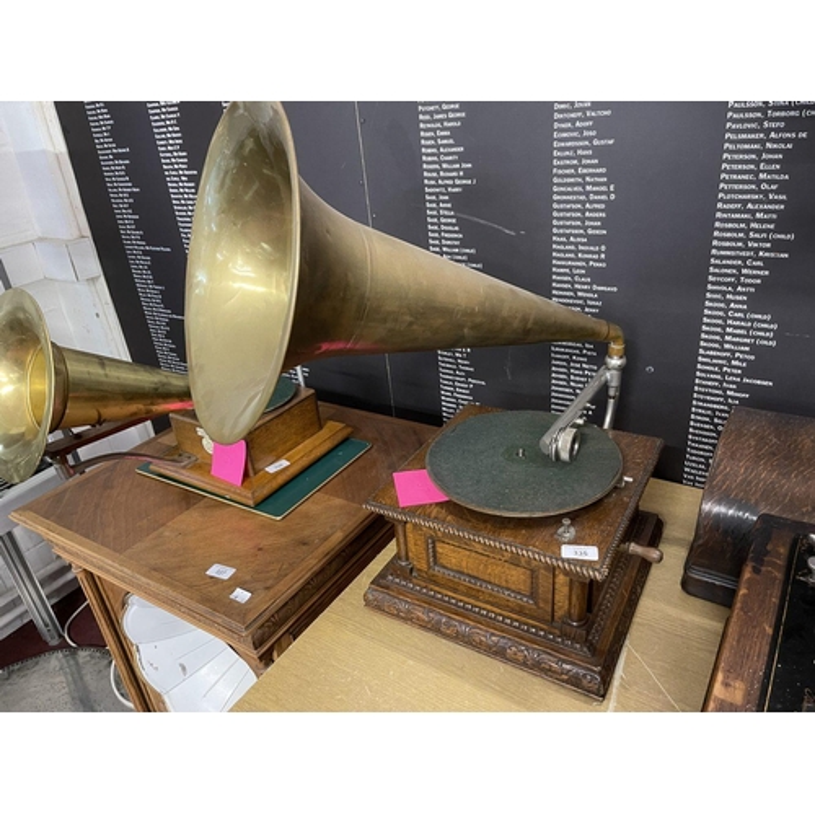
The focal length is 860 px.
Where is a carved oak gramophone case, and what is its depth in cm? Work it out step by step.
Pixel: (525, 563)
Edge pixels: (372, 582), (659, 559)
Size in pixels = √((659 − 372)² + (582 − 559)²) = 288 px
True size ≈ 43.8 cm
Depth = focal length × true size / size in pixels = 860 × 43.8 / 288 = 130.8 cm
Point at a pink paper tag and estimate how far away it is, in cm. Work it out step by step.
Pixel: (416, 488)
Edge pixels: (393, 481), (447, 499)
Size in pixels = √((447 − 393)² + (499 − 481)²) = 57 px
True size ≈ 9.1 cm
Depth = focal length × true size / size in pixels = 860 × 9.1 / 57 = 137.3 cm
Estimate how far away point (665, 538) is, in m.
1.52
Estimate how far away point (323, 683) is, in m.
1.31
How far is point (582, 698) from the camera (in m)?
1.26
